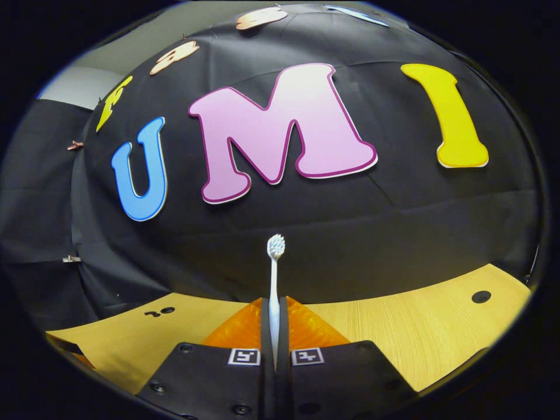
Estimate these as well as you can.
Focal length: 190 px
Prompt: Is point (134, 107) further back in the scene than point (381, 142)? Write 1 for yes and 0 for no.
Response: 1

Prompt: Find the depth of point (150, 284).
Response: 0.571m

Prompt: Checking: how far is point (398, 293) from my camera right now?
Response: 0.335m

